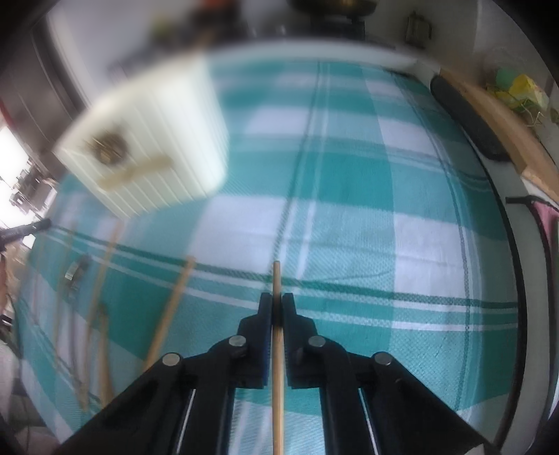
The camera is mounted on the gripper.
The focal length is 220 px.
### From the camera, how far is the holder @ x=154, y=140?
13.6 centimetres

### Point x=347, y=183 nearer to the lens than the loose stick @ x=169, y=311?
no

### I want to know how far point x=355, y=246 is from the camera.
16.6 centimetres

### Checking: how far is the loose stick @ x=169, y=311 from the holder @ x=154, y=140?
14.0 centimetres

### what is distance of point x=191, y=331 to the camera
15.0 centimetres

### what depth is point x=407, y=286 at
14.5 centimetres

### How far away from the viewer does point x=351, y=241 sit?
16.9 centimetres

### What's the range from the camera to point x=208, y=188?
20.3 centimetres

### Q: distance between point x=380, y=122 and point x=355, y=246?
20.5 centimetres

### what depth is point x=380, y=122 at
24.2 centimetres

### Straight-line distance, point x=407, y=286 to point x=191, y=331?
17.4 centimetres

